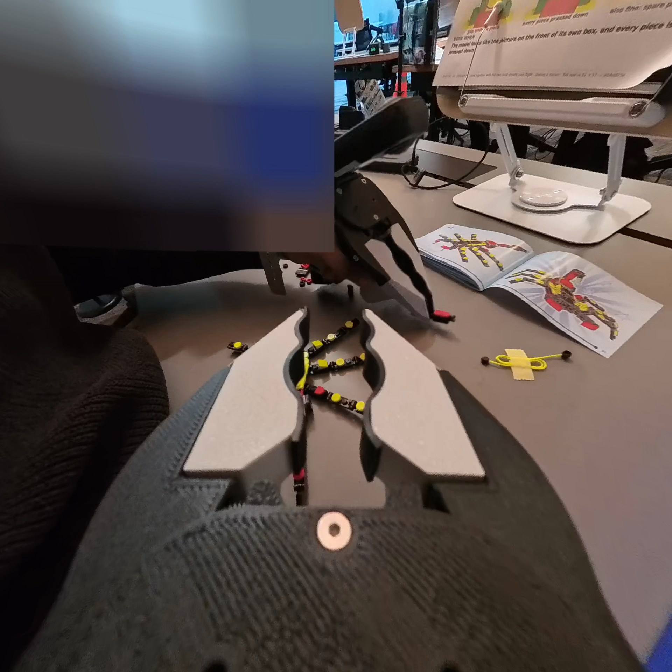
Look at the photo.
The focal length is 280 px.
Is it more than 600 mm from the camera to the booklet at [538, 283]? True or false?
False.

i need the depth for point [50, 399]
Approx. 166 mm.

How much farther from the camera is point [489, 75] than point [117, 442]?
Approx. 156 mm.

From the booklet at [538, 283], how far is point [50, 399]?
Approx. 411 mm.

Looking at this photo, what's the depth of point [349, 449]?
Approx. 222 mm.

